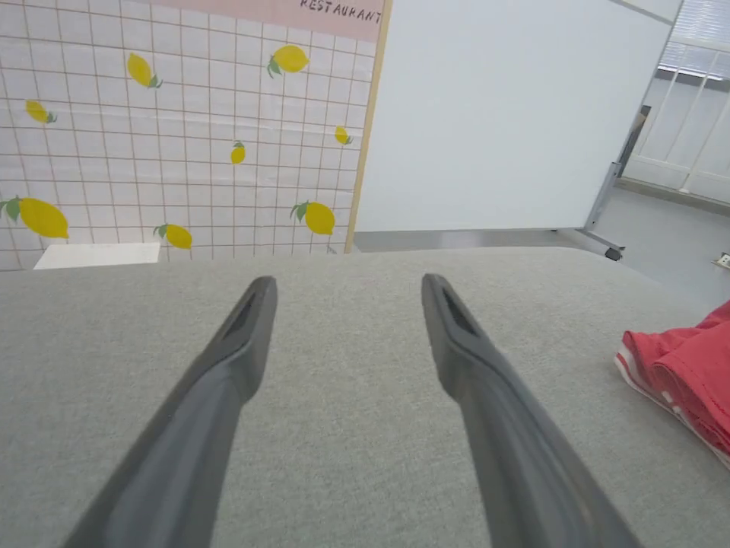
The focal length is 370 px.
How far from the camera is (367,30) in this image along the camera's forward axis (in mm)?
758

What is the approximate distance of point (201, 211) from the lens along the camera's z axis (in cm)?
80.8

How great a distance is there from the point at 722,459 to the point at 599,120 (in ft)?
4.729

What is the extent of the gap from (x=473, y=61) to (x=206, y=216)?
0.863 meters

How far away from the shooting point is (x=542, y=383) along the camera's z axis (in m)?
0.290

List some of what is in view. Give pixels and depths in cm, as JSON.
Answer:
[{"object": "whiteboard", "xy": [512, 115], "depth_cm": 121.0}, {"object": "lemon-patterned panel", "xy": [79, 130], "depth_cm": 63.7}]

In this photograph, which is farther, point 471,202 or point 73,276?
point 471,202

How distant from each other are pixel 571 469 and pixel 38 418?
249 mm

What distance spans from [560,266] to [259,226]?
642mm

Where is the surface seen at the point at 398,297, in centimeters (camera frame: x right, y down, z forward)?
(3.1, 2.3, 36.2)

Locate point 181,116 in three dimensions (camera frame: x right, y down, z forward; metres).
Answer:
(-0.365, -0.315, 0.694)

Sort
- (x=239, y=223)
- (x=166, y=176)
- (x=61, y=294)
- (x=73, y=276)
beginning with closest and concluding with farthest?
(x=61, y=294) → (x=73, y=276) → (x=166, y=176) → (x=239, y=223)

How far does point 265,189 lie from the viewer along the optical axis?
84.0 cm

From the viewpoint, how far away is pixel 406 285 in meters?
0.388

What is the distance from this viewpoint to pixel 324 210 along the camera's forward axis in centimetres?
92.7

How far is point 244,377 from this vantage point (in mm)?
80

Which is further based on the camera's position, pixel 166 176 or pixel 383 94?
pixel 383 94

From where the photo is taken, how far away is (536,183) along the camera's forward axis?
4.609 ft
